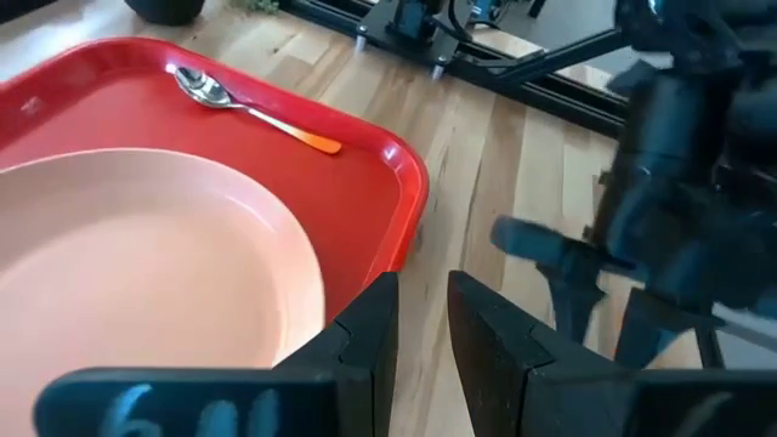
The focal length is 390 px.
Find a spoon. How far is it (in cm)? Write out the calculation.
Location: (209, 92)
Edge pixels: (175, 74), (329, 153)
Span in the image = sqrt((329 - 175)**2 + (153 - 74)**2) = 173 px
Physical span ~ 17.1 cm
Distance from the camera = focal length * physical span / span in the image = 390 * 17.1 / 173 = 38.5 cm
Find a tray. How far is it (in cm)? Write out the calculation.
Location: (98, 98)
Edge pixels: (28, 71), (407, 249)
Span in the image = sqrt((407 - 28)**2 + (249 - 71)**2) = 419 px
Physical span ~ 35.4 cm
Distance from the camera = focal length * physical span / span in the image = 390 * 35.4 / 419 = 32.9 cm
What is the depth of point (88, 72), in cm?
36.5
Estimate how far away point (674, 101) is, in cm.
23.0
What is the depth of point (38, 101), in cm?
33.4
